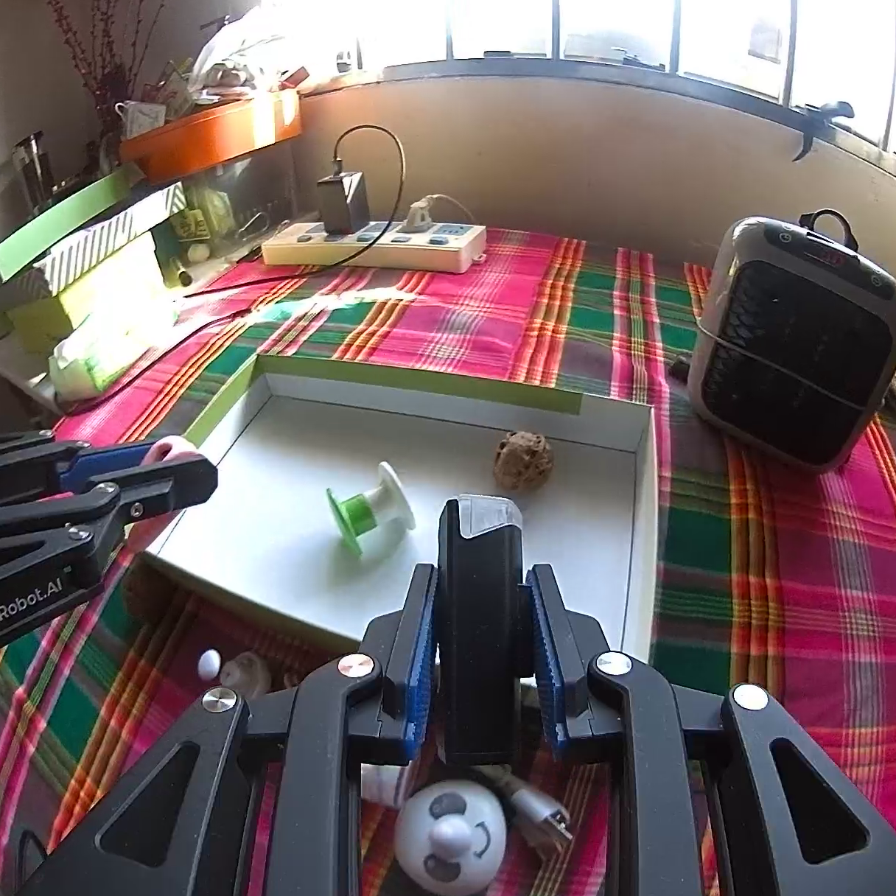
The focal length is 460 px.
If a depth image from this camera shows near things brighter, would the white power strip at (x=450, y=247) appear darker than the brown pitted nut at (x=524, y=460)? yes
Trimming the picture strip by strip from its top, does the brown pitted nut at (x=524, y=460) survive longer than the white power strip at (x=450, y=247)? yes
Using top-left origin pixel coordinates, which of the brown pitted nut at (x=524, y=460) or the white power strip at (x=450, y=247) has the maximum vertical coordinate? the brown pitted nut
